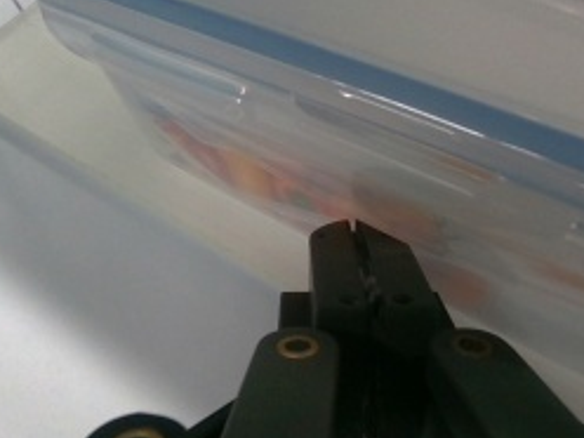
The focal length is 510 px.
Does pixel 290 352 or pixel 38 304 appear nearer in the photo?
pixel 290 352

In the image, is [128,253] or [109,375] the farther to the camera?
[128,253]

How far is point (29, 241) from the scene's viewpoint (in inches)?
6.83

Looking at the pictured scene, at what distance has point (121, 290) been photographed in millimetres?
158

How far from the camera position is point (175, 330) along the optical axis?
148mm

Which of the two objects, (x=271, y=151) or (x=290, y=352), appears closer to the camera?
(x=290, y=352)

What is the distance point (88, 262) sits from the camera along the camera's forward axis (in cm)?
16.5

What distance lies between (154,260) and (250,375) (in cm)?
10.2

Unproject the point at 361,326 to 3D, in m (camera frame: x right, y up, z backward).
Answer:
(0.011, -0.017, -0.080)

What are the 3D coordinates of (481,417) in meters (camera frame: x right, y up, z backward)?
(0.022, -0.023, -0.057)

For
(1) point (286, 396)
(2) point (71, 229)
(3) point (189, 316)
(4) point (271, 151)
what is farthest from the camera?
(2) point (71, 229)

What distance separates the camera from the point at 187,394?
138 millimetres

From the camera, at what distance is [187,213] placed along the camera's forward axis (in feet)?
0.557

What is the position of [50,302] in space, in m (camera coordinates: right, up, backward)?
(-0.075, -0.026, -0.160)

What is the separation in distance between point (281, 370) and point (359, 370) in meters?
0.017

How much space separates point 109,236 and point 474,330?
0.423ft

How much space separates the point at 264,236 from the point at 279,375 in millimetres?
96

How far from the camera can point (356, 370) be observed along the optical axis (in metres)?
0.080

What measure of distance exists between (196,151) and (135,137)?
0.039 meters

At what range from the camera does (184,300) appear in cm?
15.3

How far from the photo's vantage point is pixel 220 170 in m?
0.163

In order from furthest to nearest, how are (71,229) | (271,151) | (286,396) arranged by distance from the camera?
(71,229) > (271,151) > (286,396)
